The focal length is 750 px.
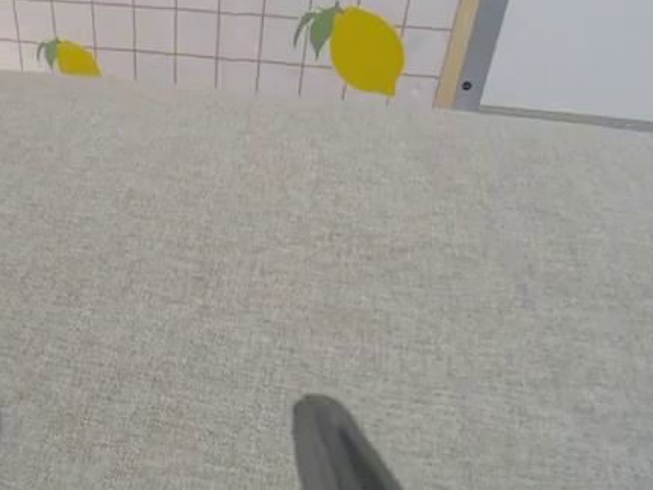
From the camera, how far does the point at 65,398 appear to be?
19.4 centimetres

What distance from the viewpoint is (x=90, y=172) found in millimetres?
295

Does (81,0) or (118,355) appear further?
(81,0)

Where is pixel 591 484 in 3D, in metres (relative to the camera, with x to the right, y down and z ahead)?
(0.063, 0.059, 0.198)

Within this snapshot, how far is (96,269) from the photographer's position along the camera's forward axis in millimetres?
240

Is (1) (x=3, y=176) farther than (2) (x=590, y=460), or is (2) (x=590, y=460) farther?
(1) (x=3, y=176)

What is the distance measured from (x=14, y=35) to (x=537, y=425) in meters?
0.850

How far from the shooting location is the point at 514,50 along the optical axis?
1.068 metres

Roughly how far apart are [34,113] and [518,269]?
0.217 m

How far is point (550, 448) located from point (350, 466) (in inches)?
4.92

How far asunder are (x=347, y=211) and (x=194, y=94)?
0.131 meters

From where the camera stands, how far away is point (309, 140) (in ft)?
1.144

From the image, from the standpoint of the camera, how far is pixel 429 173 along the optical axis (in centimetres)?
32.8

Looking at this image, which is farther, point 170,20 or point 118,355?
point 170,20

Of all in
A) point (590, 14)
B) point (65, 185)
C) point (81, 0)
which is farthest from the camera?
point (590, 14)

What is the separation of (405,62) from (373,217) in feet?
2.074

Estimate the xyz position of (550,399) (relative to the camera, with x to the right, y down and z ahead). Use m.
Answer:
(0.059, 0.042, 0.221)

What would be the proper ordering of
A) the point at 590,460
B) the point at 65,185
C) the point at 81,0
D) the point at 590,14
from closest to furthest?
the point at 590,460, the point at 65,185, the point at 81,0, the point at 590,14

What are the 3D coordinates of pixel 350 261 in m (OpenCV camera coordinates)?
(0.008, 0.006, 0.265)

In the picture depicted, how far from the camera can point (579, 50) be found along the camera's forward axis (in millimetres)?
1067

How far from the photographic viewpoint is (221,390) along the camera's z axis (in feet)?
0.674

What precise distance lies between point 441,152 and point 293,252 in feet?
0.368

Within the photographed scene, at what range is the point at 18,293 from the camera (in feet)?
0.739
